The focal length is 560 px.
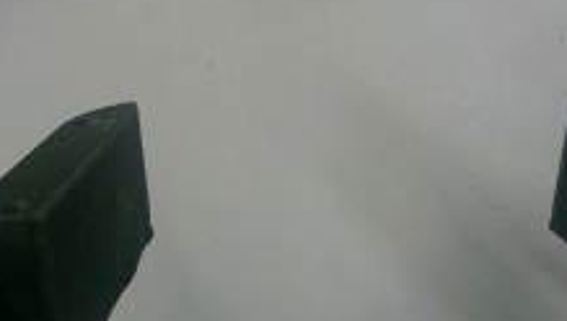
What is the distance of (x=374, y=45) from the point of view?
177mm

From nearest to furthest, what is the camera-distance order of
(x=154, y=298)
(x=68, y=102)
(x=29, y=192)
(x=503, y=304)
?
(x=29, y=192) → (x=503, y=304) → (x=154, y=298) → (x=68, y=102)

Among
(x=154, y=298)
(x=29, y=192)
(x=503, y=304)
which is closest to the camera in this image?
(x=29, y=192)

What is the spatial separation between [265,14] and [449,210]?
0.097 metres

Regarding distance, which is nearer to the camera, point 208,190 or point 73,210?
point 73,210

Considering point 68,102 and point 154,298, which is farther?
point 68,102

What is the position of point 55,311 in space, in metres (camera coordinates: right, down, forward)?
(-0.029, 0.019, 0.073)

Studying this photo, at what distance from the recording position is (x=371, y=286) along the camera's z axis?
0.480 ft

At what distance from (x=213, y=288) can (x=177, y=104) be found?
0.067 metres

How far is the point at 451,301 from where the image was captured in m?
0.138

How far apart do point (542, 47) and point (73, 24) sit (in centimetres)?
17.9

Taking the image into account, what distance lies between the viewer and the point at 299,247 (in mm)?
158

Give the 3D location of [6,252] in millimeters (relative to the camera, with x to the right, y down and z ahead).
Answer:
(-34, 11, 70)

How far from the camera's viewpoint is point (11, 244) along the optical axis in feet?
0.230

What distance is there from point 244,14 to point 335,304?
0.109m

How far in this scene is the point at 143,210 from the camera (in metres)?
0.103

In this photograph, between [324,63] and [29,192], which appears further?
[324,63]

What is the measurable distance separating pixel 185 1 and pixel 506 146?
0.131m

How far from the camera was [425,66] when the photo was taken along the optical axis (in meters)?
0.167

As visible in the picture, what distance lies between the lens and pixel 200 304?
0.162 meters

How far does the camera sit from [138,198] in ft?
0.329

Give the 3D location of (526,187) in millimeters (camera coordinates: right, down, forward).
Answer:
(63, 7, 142)

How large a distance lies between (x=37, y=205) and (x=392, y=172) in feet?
0.345
